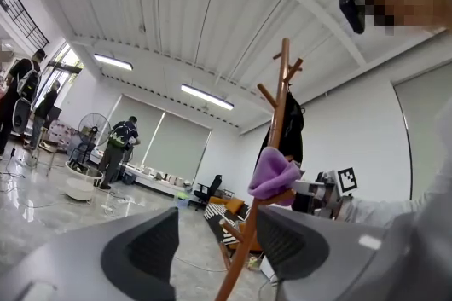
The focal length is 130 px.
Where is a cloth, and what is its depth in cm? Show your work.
Location: (275, 174)
Edges: (255, 197), (285, 158)
Span in the image = sqrt((285 - 255)^2 + (197 - 158)^2) = 49 px
Actual span: about 11.5 cm
Distance = focal length * actual span / span in the image = 130 * 11.5 / 49 = 30.5 cm
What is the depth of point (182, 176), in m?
3.912
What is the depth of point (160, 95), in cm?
393.1
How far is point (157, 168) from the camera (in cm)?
371.2
